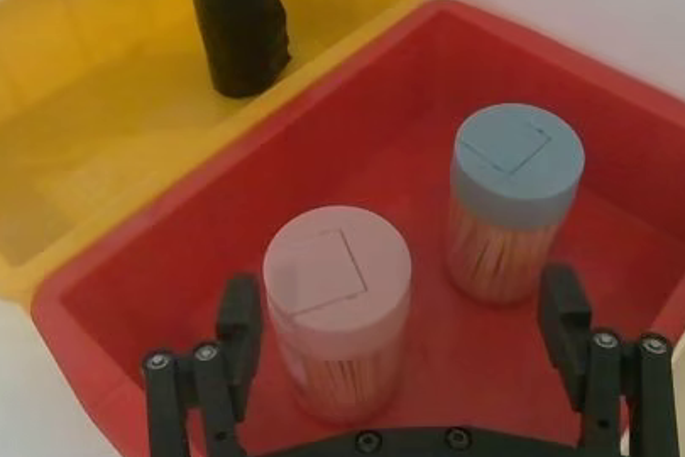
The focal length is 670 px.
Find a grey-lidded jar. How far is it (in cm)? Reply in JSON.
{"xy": [516, 159], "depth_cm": 25.4}
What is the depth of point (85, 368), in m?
0.21
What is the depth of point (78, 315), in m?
0.24
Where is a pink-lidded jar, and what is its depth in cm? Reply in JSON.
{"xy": [337, 263], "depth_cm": 22.4}
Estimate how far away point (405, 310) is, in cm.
22.7
